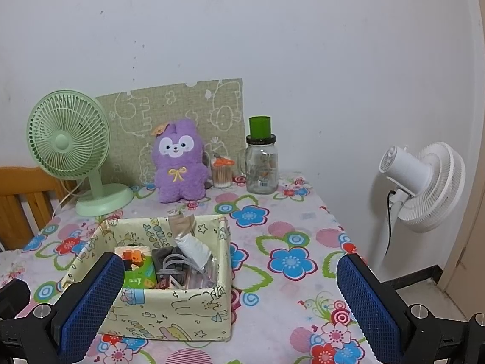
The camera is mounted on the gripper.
how wide would u say the purple plush rabbit is

12.8cm

If you measured from the camera, would the box @ (x=188, y=314) or the purple plush rabbit be closer?

the box

How far is it from the white floor fan @ (x=428, y=180) over to the box @ (x=188, y=314)?

72.9cm

I'd like the distance from the camera to the white floor fan.

60.2cm

